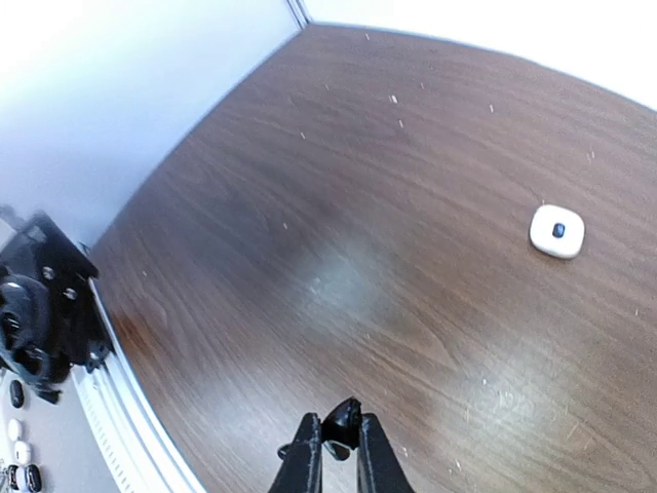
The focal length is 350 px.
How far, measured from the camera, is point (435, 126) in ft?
1.35

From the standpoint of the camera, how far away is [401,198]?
381mm

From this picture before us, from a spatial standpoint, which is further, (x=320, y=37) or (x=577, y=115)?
(x=320, y=37)

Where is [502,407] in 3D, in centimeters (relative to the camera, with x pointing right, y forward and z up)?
(14.3, 24.9, -13.7)

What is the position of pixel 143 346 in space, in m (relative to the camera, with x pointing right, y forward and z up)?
(-0.259, 0.412, -0.139)

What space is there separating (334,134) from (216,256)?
0.23m

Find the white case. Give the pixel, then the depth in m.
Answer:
(557,230), 0.273 m

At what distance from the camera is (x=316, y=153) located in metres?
0.46

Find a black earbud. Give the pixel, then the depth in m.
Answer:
(343,417), 0.084 m

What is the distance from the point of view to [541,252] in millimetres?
297

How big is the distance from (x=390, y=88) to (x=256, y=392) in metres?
0.44

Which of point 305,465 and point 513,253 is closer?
point 305,465

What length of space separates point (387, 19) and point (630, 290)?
1.978 ft

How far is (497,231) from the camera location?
323 mm

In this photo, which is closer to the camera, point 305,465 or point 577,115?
point 305,465

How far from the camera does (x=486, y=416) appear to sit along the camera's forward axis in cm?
25.0

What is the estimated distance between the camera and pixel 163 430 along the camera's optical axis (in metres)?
0.34

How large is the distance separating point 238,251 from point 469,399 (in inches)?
12.35

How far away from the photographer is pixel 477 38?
1.551 feet
